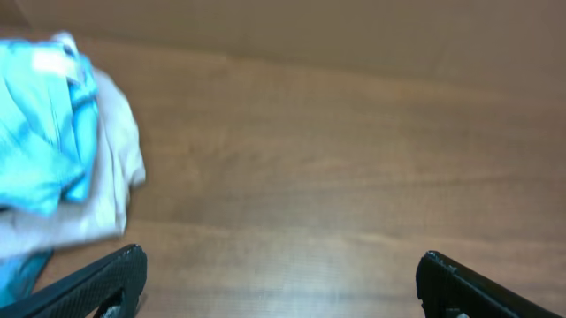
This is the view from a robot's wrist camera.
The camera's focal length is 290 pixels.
Along the approach direction, how far must the gripper still advance to reach the fabric at [83, 222]?
around 6.3 in
Do we move right or left to line up with the fabric at [83, 222]?
left
how far in front of the tool tip is the light blue garment at [48, 109], along the approach
around 7.2 in
Relative to where the hand is now, is the light blue garment at [48, 109] left or right?
left
